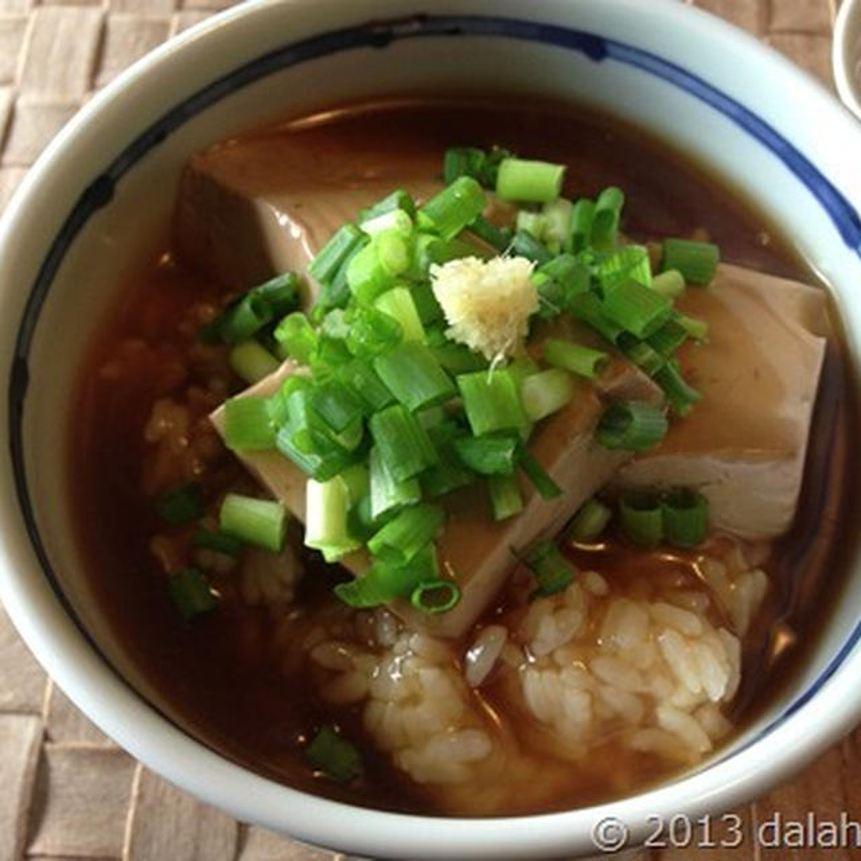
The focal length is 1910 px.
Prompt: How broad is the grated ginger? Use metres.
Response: 0.015

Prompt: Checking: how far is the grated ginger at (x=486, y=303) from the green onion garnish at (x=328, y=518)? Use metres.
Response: 0.036

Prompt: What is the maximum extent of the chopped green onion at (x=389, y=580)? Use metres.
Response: 0.014

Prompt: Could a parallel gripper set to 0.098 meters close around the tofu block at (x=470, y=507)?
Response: Yes.

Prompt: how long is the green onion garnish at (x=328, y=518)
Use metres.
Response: 0.011

